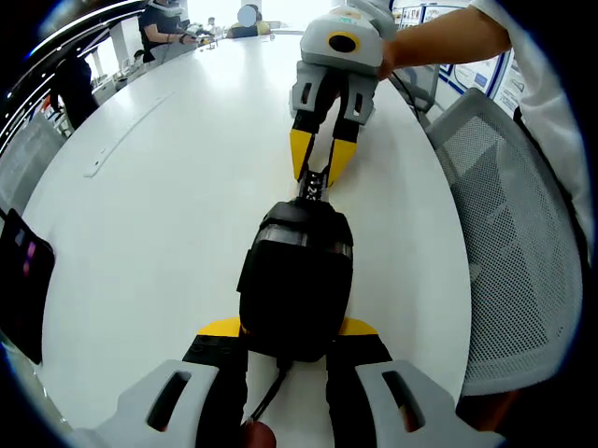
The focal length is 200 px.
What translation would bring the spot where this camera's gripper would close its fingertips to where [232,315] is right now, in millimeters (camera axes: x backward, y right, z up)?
(-28, -53, -14)

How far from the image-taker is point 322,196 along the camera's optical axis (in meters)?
0.182

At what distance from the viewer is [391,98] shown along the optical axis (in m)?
0.360

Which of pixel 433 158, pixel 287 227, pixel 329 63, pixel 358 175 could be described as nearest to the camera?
pixel 287 227

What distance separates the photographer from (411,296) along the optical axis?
0.510 feet

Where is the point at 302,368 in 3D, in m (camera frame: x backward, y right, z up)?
(-0.119, 0.006, -0.104)

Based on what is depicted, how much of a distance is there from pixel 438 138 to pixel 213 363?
0.438m

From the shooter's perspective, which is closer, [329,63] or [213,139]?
[329,63]

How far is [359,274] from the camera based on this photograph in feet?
0.535

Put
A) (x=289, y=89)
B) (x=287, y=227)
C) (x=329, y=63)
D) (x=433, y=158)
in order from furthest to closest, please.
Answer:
1. (x=289, y=89)
2. (x=433, y=158)
3. (x=329, y=63)
4. (x=287, y=227)

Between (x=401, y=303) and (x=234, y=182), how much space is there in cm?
20.8

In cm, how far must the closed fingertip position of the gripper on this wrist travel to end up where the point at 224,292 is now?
7.1

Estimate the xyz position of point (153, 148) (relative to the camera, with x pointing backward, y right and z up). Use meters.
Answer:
(-0.237, -0.221, 0.124)

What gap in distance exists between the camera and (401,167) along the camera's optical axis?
0.232 metres

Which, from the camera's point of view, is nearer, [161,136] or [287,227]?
[287,227]

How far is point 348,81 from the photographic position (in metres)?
0.158

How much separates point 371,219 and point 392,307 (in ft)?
0.295

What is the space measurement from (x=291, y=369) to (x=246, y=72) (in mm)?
612

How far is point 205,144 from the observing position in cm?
23.7

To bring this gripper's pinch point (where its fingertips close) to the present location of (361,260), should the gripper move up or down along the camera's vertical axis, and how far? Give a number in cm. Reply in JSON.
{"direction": "up", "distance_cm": 2.8}

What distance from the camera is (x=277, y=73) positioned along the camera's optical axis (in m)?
0.396

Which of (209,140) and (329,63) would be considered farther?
(209,140)

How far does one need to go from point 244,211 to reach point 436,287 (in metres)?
0.214

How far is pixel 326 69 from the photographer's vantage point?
0.153m

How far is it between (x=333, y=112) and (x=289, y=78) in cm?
19.7

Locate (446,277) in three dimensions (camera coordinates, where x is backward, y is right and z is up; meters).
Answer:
(-0.163, 0.166, -0.055)

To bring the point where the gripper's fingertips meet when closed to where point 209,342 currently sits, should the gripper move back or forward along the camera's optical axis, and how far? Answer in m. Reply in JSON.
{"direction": "back", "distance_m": 0.038}
